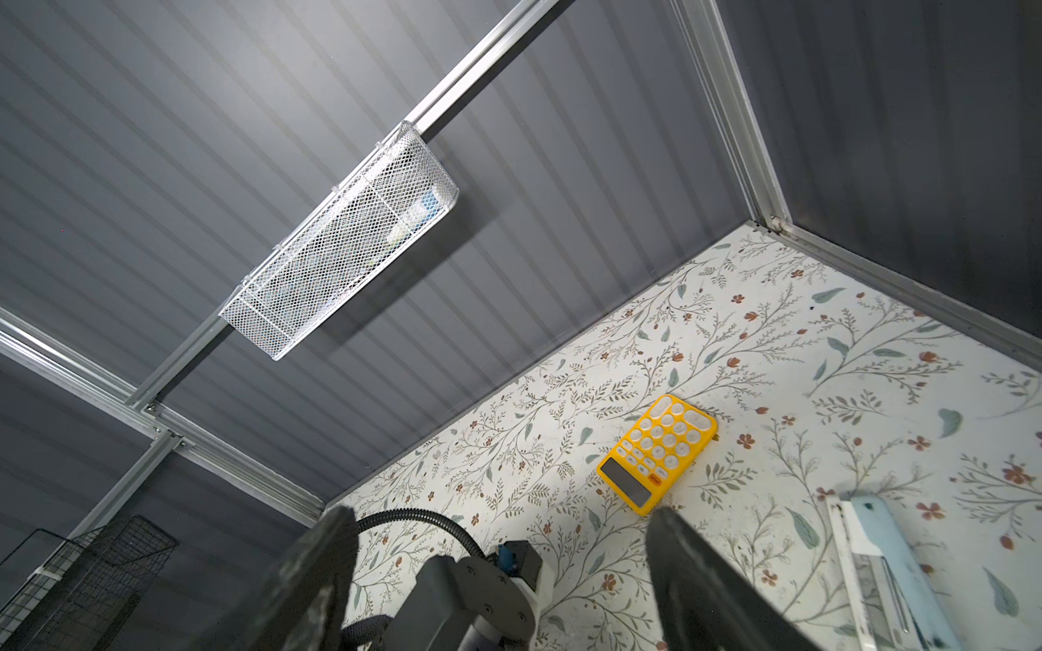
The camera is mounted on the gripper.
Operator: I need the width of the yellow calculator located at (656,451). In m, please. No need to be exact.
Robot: 0.08 m
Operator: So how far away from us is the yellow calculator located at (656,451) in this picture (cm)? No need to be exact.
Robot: 45 cm
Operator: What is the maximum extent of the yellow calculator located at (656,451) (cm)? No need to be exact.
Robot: 14 cm
